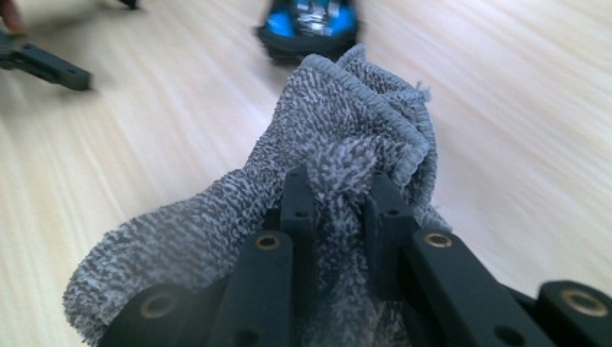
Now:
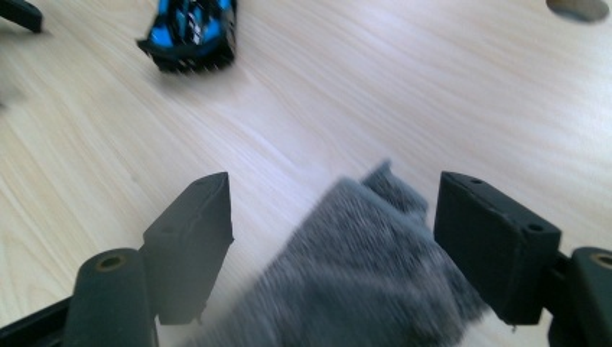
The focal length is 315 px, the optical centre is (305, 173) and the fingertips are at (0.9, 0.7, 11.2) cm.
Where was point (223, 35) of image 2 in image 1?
[352, 27]
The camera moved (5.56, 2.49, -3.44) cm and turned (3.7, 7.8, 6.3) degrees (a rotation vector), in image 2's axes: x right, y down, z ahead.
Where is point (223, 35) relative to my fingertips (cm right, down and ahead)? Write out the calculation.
Same point in image 1: (352, 27)
Lens distortion: small
With the camera's turn undone = (352, 27) rotated by (-3.7, -7.8, -6.3) degrees = (294, 50)
Parallax in x = 294 - 223 = 71 px
Pixels from centre = 294 - 305 = -11 px
Depth = (focal length · move right - pixels from centre · move ahead) / parallax = (315 · 5.56 - (-11) · (-3.44)) / 71 = (1751.4 - 37.84) / 71 = 1713.56 / 71 = 24.1 cm
Right of the camera = (x - centre x) · depth / focal length = (223 - 305) · 24.1 / 315 = -6.3 cm
Down from the camera = (y - centre y) · depth / focal length = (35 - 173) · 24.1 / 315 = -10.6 cm
Offset = (right, down, depth) - fingertips = (-6.3, -10.6, 24.1) - (0.9, 0.7, 11.2) = (-7.2, -11.3, 12.9) cm
Between the fingers? no
